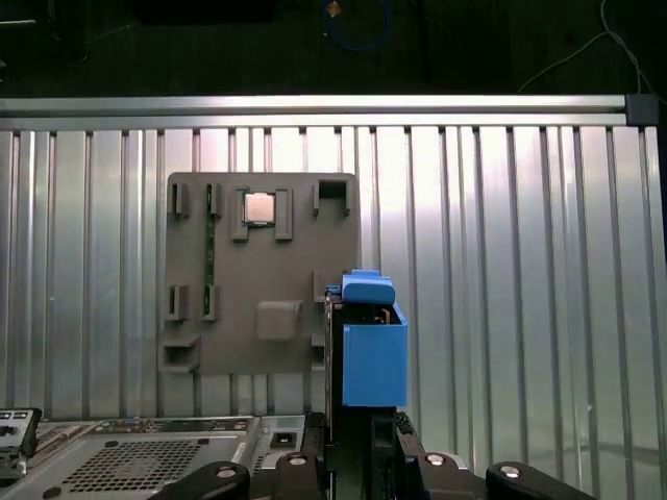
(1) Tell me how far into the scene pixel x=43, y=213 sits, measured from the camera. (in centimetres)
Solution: Pixel x=43, y=213 sits about 44.6 cm away.
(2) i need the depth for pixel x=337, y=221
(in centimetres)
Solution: Depth: 45.1 cm.
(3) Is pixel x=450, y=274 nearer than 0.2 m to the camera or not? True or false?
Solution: false
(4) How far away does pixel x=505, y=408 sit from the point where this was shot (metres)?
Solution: Estimated at 0.454 m.
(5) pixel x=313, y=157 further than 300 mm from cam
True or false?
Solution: true
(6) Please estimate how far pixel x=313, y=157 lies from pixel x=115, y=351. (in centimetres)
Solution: About 30.2 cm, straight-line.
